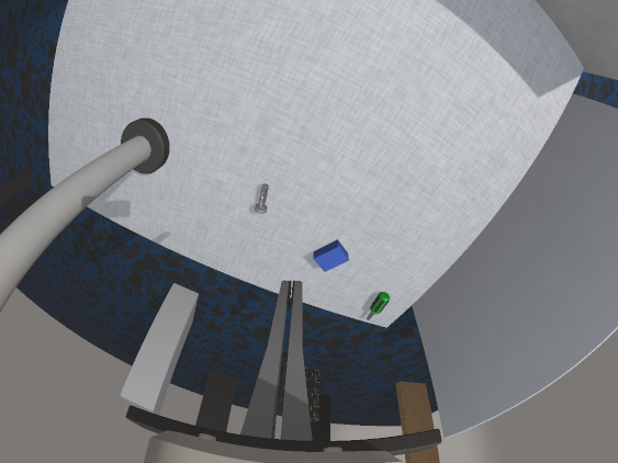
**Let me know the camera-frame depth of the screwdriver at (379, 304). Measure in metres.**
0.492 metres

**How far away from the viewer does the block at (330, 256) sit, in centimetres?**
42.7 centimetres

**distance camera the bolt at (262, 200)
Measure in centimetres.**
38.2 centimetres

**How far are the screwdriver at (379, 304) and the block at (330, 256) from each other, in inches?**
6.3 inches

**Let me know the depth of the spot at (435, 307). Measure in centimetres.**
61.7 centimetres

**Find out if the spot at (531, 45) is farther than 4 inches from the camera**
yes

